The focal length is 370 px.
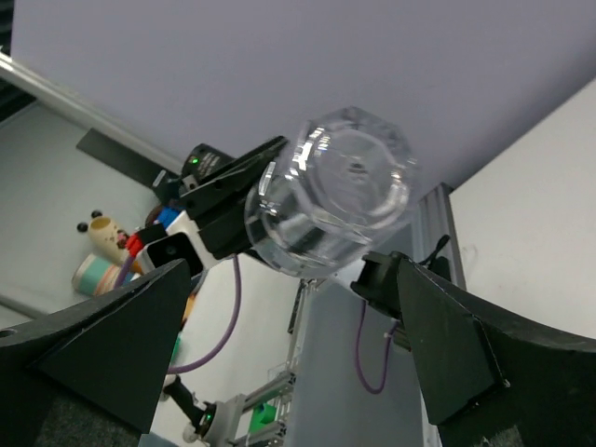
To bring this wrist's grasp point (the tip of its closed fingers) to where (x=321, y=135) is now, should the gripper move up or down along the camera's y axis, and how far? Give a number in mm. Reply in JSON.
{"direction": "up", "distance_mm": 58}

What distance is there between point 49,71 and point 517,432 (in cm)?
93.7

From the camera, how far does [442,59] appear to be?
0.606 m

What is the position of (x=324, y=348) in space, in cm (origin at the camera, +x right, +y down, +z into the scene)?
(4.5, 29.9, 86.2)

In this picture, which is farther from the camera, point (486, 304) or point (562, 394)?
point (486, 304)

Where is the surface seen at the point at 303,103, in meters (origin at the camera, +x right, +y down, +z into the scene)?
(-0.004, -0.224, 0.695)

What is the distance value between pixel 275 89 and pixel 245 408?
2.850 feet

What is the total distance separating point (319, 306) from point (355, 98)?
0.568m

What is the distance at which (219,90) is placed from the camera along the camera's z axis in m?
0.704

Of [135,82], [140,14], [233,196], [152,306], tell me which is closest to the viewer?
[152,306]

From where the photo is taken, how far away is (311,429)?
29.03 inches

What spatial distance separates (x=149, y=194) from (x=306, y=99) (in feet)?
8.496

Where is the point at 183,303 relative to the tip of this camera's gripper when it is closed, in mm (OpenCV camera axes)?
(-42, 13, -7)

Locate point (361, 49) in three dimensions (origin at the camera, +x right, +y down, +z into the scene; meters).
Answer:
(0.095, -0.290, 0.614)

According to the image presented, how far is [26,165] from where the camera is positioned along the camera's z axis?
2.607m

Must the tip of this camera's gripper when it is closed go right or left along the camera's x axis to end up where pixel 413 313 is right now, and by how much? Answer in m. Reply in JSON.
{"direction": "right", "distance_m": 0.043}

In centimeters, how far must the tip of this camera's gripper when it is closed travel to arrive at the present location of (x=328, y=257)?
5.3

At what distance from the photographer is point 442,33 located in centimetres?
58.1

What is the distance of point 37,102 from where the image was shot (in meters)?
2.898

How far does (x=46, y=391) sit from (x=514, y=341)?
0.090 m

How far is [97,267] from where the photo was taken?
2.320 metres

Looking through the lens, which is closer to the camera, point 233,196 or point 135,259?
point 233,196

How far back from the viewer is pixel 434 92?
2.118 ft

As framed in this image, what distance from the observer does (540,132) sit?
59.3cm

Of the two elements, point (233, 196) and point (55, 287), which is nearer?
point (233, 196)

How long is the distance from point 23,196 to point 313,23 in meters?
2.733

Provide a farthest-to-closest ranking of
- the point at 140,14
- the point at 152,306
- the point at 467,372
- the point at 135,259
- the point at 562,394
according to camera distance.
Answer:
the point at 140,14, the point at 135,259, the point at 152,306, the point at 467,372, the point at 562,394
